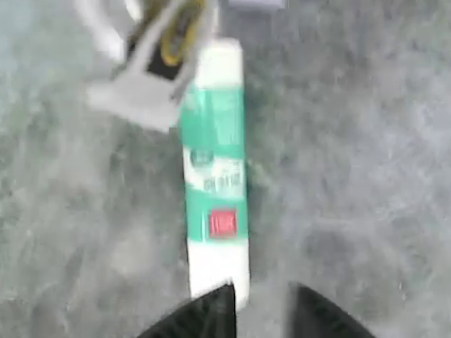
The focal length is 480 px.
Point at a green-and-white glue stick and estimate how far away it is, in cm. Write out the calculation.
Location: (212, 120)
Endpoints: (184, 175), (245, 173)
Apparent span = sqrt((245 - 184)^2 + (175 - 173)^2) = 61 px
Real span: about 1.9 cm
Distance from the camera = focal length * real span / apparent span = 480 * 1.9 / 61 = 15.0 cm
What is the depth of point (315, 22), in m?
0.164
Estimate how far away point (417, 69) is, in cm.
17.2
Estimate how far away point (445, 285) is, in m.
0.184
